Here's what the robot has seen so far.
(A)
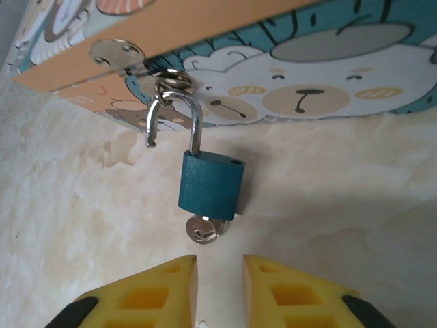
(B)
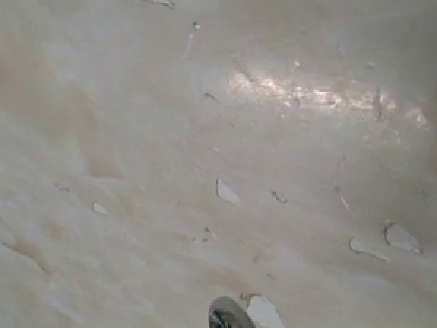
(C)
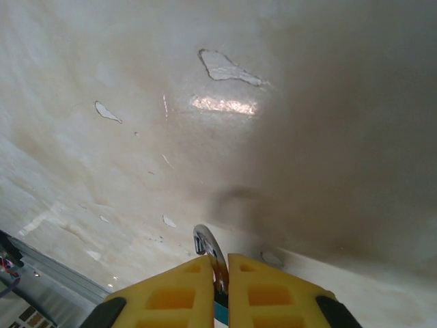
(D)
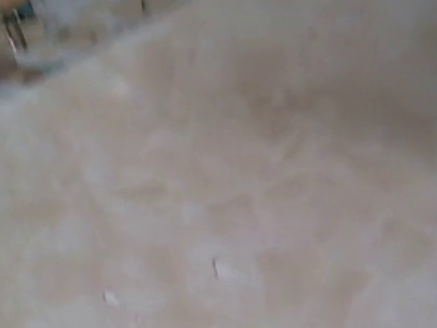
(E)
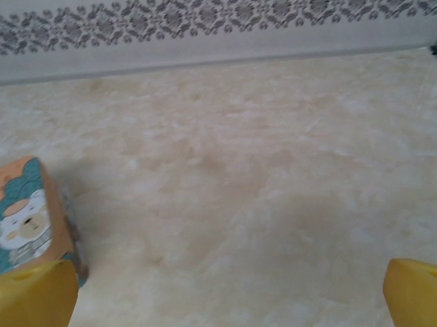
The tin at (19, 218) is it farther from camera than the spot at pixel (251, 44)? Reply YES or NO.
NO.

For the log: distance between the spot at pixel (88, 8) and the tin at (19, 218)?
39.2cm.

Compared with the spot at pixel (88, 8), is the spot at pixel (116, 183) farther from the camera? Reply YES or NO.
NO.

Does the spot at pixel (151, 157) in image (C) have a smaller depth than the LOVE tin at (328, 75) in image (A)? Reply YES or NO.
NO.

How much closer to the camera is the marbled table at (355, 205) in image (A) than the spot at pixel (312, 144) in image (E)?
29.0cm.

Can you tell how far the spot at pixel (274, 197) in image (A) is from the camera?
10.7cm.

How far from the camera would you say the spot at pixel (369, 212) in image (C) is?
7.0cm.

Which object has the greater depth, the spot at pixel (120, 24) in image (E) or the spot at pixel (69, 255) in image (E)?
The spot at pixel (120, 24) in image (E).

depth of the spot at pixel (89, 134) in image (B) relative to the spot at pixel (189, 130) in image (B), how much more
2.4cm.

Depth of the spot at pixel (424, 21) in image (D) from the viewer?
21.0cm.

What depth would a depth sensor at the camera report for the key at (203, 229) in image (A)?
11.5cm.

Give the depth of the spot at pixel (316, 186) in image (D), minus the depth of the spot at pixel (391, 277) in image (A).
14.2cm.

